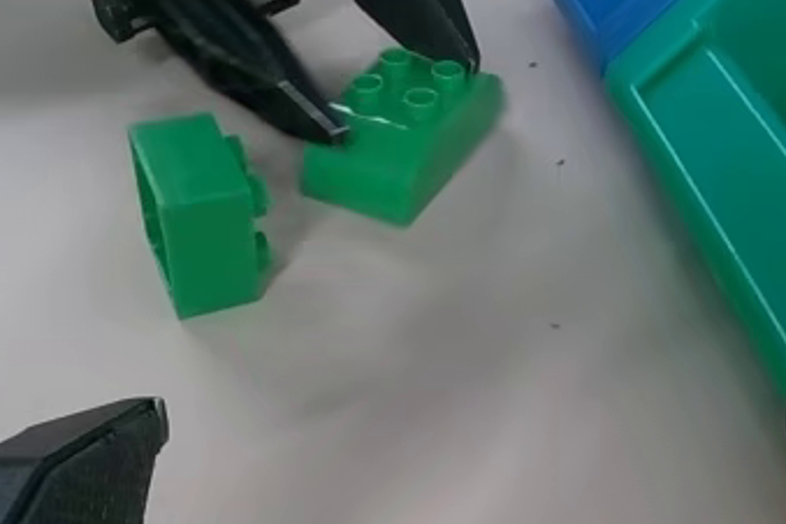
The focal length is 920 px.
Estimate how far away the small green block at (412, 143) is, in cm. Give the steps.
Actual size ≈ 3.6 cm
Edge pixels: (344, 100), (456, 171)
Apparent size = sqrt((456 - 344)^2 + (171 - 100)^2) = 133 px
Depth = focal length * actual size / apparent size = 920 * 3.6 / 133 = 24.9 cm
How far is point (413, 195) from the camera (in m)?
0.236
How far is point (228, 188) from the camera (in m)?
0.193
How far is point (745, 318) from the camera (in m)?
0.195
